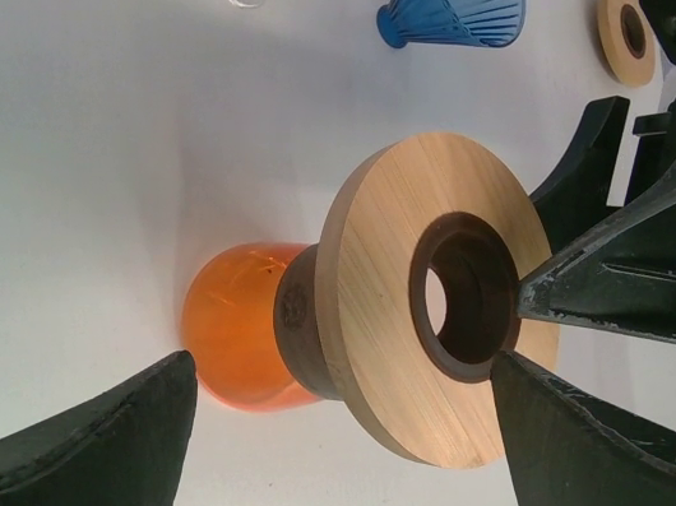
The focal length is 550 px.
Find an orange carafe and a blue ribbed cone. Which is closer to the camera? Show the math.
Orange carafe: at (228, 333), depth ≈ 26.1 cm
Blue ribbed cone: at (472, 18), depth ≈ 36.0 cm
Comparison: 26.1 < 36.0
Answer: orange carafe
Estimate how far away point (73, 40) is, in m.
0.251
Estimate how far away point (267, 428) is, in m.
0.299
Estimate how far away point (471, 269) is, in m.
0.206
